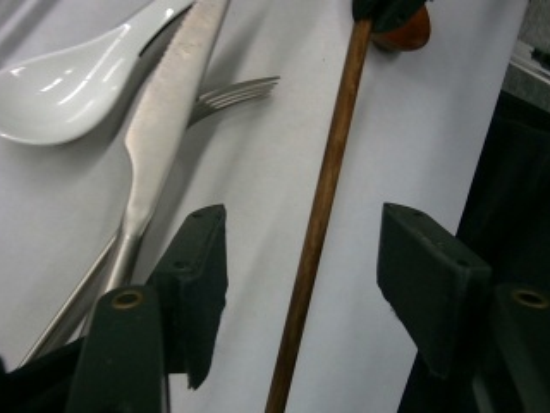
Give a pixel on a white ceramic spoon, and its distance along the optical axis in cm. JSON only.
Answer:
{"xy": [47, 95], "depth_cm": 15.5}

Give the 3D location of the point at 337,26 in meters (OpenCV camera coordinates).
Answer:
(0.035, -0.101, 0.210)

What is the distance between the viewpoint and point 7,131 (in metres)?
0.140

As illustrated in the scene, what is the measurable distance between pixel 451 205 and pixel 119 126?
16.9 centimetres

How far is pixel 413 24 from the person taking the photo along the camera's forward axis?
198 millimetres

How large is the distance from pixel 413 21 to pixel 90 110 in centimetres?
16.8

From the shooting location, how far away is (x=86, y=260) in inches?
6.09

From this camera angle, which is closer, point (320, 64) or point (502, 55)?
point (320, 64)

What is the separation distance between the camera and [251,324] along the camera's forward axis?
0.526 feet

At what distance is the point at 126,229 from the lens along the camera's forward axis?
0.465 ft

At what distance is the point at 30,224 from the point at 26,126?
4.0cm

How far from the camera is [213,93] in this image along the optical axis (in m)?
0.179

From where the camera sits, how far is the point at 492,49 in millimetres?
228

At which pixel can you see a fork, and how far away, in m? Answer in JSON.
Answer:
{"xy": [238, 95], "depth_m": 0.181}

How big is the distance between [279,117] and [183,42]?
0.058m

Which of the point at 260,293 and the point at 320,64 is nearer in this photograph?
the point at 260,293

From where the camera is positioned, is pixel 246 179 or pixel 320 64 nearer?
pixel 246 179

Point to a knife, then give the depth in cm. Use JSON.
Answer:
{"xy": [169, 121], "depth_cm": 14.9}

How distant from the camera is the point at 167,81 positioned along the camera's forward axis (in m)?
0.150

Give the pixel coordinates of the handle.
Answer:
[322, 197]

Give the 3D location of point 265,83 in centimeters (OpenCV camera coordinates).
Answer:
(-0.5, -5.9, 18.0)
